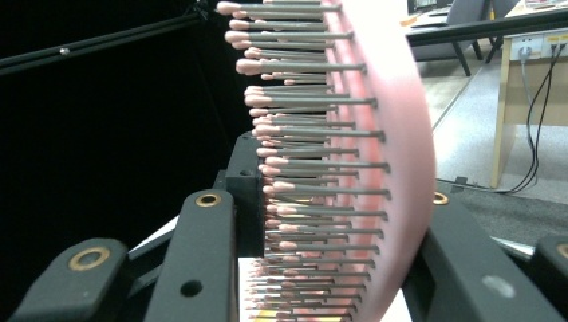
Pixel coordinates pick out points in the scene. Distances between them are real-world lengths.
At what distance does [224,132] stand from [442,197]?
1.331 metres

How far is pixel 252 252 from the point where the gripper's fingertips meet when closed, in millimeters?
38

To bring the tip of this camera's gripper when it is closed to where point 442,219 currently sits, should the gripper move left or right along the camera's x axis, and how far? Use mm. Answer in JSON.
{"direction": "right", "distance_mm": 29}

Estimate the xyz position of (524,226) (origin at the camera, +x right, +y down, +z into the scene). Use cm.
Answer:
(99.5, 27.1, 119.4)

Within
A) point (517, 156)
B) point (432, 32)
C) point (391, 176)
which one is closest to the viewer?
point (391, 176)

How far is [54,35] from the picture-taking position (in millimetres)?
874

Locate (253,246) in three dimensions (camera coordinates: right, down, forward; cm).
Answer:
(-0.9, 2.5, 8.6)

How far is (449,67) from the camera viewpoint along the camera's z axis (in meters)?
3.146

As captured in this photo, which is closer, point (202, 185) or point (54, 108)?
point (54, 108)

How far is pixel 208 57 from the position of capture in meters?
1.204

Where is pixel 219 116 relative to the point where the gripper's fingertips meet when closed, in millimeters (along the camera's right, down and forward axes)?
(-303, -209, 1215)

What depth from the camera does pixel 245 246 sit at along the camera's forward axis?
0.086 metres

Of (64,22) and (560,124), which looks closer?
(64,22)

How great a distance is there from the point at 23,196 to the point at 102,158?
23.8 centimetres

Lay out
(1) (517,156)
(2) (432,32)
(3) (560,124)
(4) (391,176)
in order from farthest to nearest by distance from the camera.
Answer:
(1) (517,156), (3) (560,124), (2) (432,32), (4) (391,176)

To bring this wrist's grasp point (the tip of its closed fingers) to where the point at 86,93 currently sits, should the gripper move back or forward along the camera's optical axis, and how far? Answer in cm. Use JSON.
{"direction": "forward", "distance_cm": 84.2}

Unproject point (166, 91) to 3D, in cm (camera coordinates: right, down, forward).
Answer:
(-45.8, -26.9, 113.9)

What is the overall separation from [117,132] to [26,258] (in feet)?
1.574

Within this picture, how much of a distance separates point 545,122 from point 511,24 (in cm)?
57.0

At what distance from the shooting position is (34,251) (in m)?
0.925

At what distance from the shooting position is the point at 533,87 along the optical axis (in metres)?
1.087

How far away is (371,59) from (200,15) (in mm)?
1251

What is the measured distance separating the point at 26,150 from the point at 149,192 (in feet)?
1.321

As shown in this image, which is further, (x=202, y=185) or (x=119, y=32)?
(x=202, y=185)

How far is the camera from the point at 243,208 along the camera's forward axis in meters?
0.083

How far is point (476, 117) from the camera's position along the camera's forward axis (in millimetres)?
2058

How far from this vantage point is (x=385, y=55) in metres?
0.056
